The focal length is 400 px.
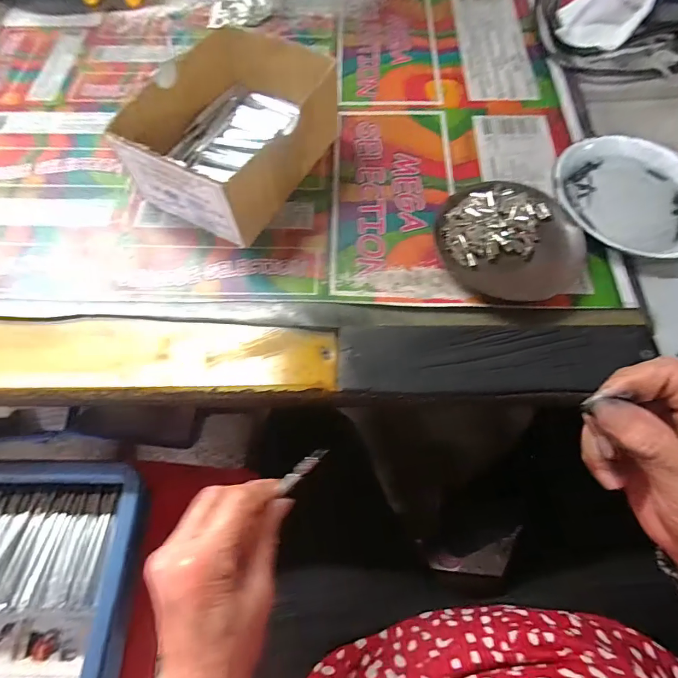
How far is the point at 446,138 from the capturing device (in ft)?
1.27

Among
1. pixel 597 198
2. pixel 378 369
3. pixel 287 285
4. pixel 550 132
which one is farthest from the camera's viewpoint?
pixel 550 132

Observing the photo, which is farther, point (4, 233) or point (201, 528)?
point (4, 233)

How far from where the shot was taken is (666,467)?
0.19 m

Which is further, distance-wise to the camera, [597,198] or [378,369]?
[597,198]

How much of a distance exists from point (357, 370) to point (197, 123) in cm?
27.5

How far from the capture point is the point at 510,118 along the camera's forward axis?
39.8 cm

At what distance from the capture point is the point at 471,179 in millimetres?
365

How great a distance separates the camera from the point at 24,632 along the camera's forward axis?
0.36m

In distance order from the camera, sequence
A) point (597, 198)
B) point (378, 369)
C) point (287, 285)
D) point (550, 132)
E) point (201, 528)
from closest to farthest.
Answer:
point (201, 528)
point (378, 369)
point (287, 285)
point (597, 198)
point (550, 132)

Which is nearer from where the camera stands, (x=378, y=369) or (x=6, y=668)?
(x=378, y=369)

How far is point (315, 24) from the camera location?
1.521 ft

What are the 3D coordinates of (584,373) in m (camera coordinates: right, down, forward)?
(0.173, 0.024, 0.281)

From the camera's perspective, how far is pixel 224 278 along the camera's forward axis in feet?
1.06

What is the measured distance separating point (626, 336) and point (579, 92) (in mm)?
291

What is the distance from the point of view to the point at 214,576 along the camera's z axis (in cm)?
20.7

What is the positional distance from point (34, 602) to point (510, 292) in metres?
0.45

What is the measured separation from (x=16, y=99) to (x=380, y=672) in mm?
628

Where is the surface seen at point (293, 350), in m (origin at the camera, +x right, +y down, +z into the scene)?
(-0.033, 0.009, 0.294)

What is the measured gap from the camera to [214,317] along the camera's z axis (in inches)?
12.07

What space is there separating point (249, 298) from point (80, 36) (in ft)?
1.36

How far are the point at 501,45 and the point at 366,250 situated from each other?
0.32m

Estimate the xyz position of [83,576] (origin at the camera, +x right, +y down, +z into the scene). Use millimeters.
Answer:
(-214, 199, 333)
